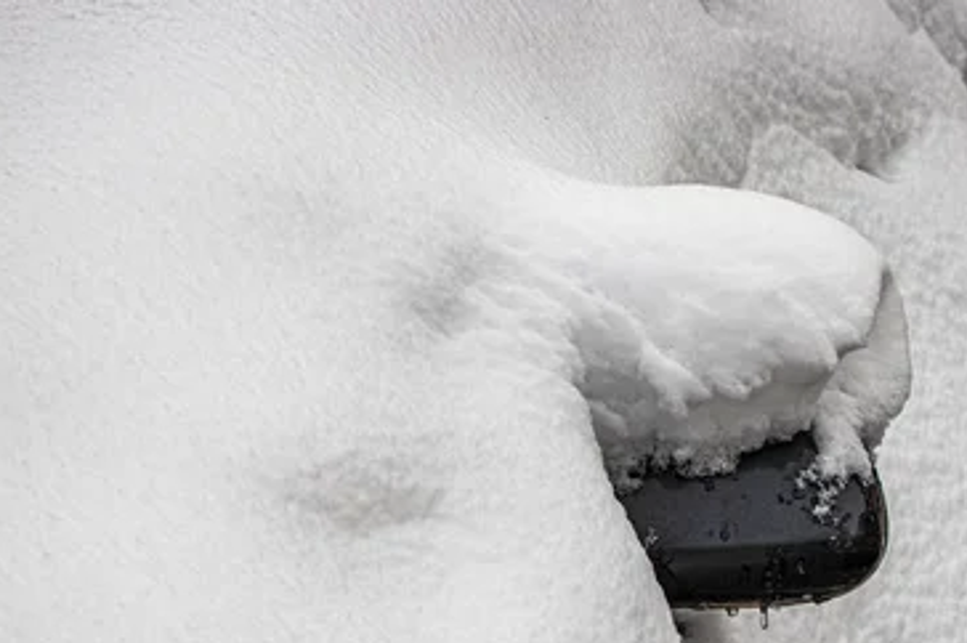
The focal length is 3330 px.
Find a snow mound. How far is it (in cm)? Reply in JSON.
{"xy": [697, 320], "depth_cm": 259.3}
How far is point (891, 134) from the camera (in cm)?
348.3
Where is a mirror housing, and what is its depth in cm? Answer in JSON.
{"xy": [758, 532], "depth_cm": 264.8}
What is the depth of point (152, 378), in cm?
232.4
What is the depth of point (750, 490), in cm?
266.5
